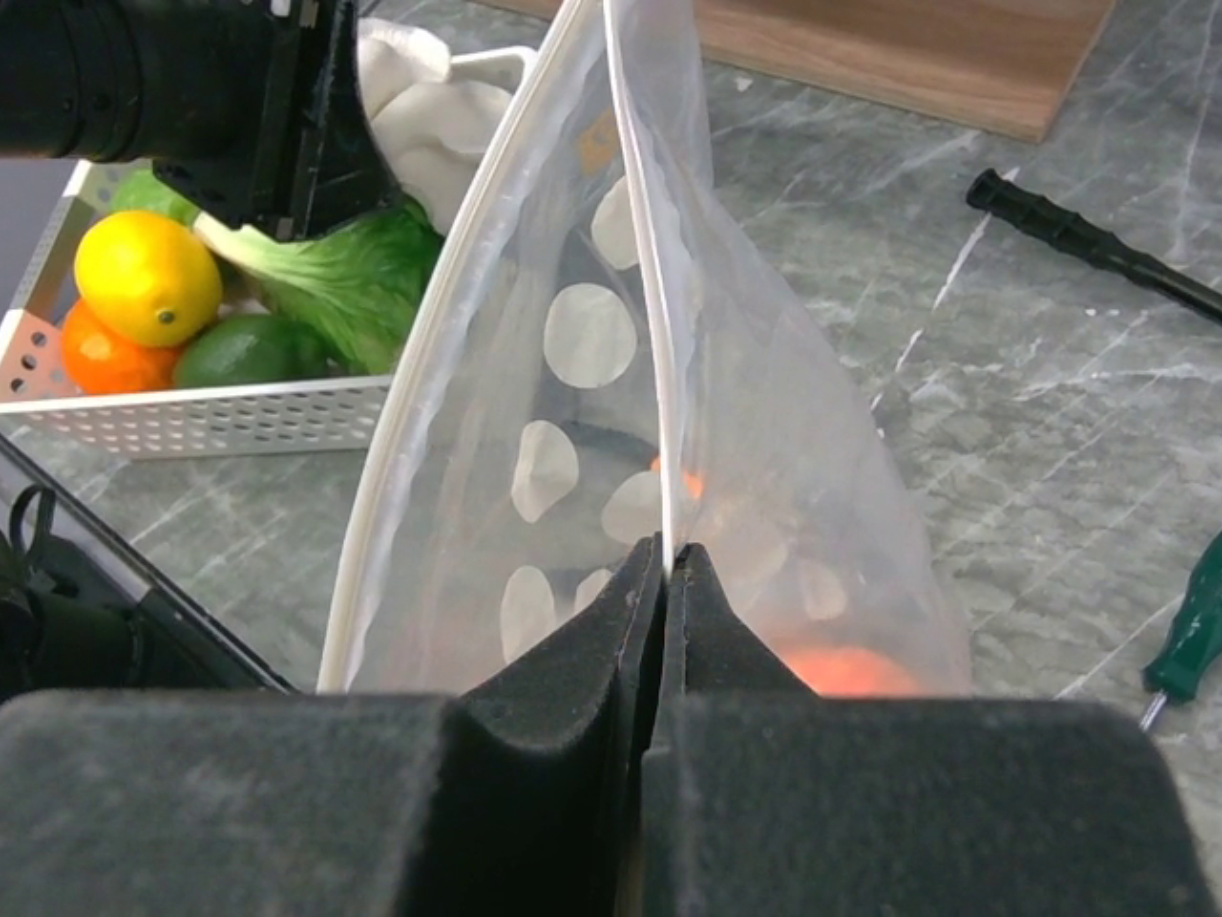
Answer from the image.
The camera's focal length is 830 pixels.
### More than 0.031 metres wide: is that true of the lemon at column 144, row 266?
yes

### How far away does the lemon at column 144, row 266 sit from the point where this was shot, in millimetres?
407 millimetres

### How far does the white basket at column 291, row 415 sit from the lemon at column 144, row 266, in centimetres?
10.2 centimetres

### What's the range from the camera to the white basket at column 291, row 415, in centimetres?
41.6 centimetres

